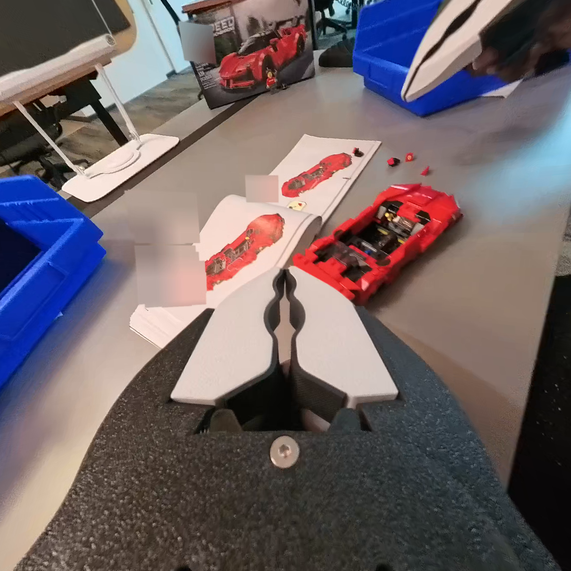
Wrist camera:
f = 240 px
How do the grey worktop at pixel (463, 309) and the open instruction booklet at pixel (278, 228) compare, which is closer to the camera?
The grey worktop

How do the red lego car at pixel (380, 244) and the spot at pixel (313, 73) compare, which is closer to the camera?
The red lego car at pixel (380, 244)

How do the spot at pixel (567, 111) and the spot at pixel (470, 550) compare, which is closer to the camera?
The spot at pixel (470, 550)

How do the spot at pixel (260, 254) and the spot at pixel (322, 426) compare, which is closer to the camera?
The spot at pixel (322, 426)

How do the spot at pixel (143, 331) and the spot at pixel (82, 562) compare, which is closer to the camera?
The spot at pixel (82, 562)

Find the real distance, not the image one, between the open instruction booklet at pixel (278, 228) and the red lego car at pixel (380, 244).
10.3 centimetres

